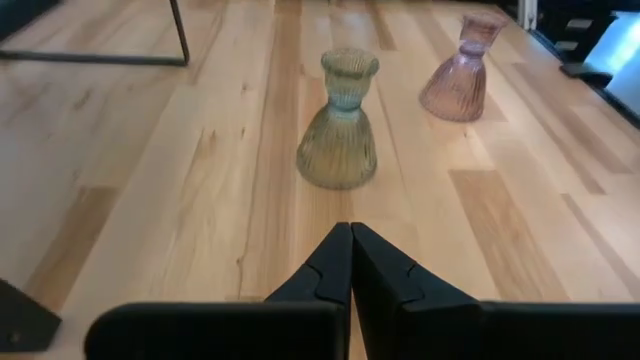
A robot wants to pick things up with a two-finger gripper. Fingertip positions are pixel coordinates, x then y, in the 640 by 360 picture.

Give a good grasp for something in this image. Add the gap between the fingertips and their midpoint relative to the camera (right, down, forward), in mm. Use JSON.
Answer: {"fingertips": [[307, 95], [382, 107]], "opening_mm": 56, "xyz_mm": [16, -61, 239]}

